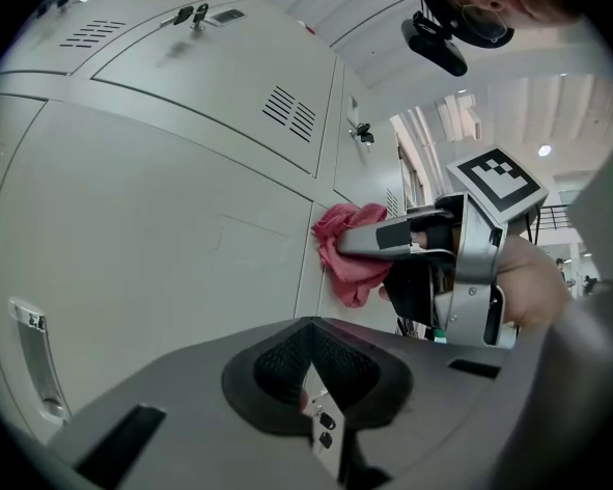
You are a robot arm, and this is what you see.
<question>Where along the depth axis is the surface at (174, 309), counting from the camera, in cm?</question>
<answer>Roughly 8.5 cm from the viewpoint.</answer>
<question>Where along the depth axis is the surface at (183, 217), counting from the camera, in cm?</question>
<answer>Roughly 9.2 cm from the viewpoint.</answer>
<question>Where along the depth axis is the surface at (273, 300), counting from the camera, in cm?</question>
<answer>Roughly 13.5 cm from the viewpoint.</answer>
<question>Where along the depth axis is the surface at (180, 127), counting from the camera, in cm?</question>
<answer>Roughly 8.5 cm from the viewpoint.</answer>
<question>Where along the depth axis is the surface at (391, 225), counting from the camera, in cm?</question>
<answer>Roughly 11.9 cm from the viewpoint.</answer>
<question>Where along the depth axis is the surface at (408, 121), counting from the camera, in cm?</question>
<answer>Roughly 302.4 cm from the viewpoint.</answer>
